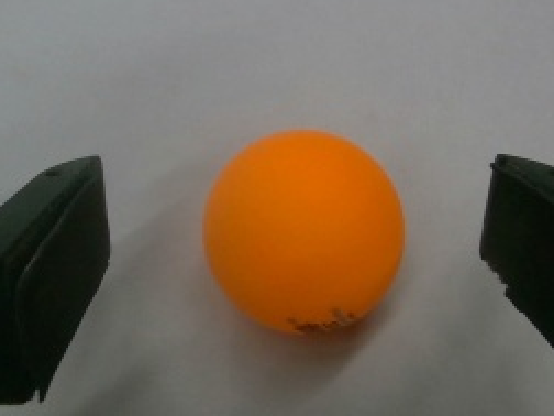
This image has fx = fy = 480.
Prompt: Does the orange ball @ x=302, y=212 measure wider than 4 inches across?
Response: Nope

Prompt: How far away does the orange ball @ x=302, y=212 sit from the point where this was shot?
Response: 8.2 centimeters

